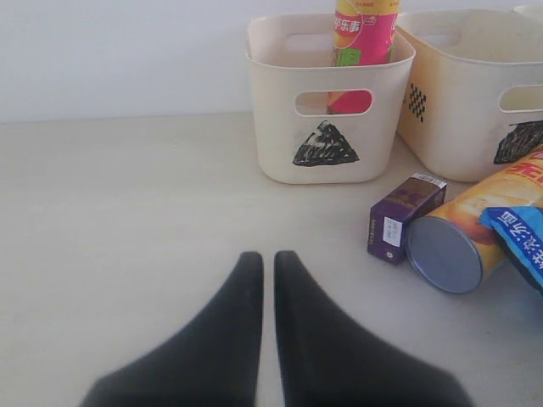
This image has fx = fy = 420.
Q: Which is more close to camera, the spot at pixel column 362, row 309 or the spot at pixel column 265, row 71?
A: The closer one is the spot at pixel column 362, row 309.
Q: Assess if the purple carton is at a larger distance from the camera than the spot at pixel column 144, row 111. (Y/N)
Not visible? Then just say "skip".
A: N
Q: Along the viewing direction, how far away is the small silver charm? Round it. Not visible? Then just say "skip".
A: skip
